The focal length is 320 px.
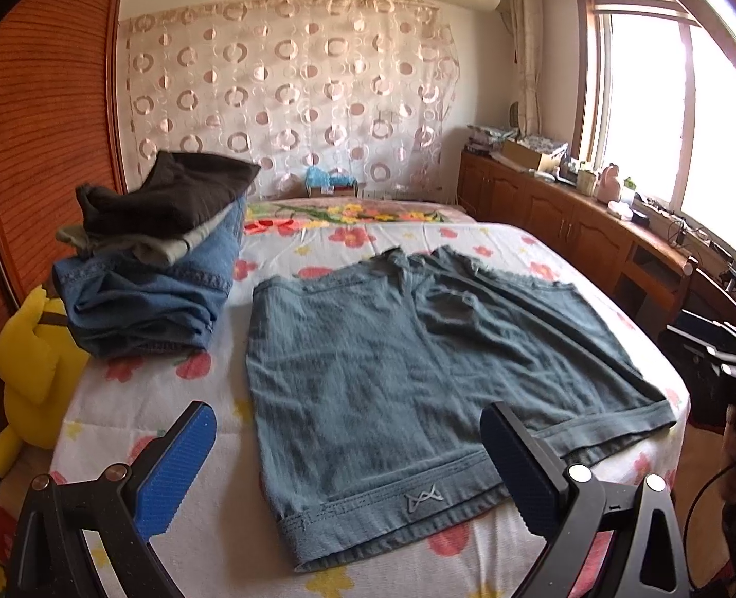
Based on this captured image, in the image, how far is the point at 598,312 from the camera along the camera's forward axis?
1.127 ft

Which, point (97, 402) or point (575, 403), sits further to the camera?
point (575, 403)

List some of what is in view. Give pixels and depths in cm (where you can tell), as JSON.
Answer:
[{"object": "bed", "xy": [231, 554], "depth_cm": 11.6}, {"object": "yellow plush toy", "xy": [33, 369]}]

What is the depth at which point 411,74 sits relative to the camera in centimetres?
164.0

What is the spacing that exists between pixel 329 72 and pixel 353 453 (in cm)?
200.6

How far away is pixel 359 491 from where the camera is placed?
156 mm

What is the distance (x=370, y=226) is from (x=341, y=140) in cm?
161.1

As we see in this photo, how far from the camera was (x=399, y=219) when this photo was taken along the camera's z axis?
49.70 inches

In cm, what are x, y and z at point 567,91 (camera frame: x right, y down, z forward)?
(125.0, -129.6, 136.5)

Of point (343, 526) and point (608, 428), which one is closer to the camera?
point (343, 526)

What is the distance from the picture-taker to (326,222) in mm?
1130

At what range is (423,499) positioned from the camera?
0.15m

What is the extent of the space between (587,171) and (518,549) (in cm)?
188.9

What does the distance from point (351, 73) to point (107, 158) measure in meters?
1.45

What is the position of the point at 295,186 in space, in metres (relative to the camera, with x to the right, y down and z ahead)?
(-0.449, -0.717, 1.895)

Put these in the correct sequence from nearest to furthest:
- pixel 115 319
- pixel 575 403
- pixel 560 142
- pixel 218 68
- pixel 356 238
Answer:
pixel 115 319 < pixel 575 403 < pixel 356 238 < pixel 218 68 < pixel 560 142

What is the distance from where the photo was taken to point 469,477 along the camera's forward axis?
0.17 m

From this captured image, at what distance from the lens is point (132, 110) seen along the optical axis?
4.207 feet
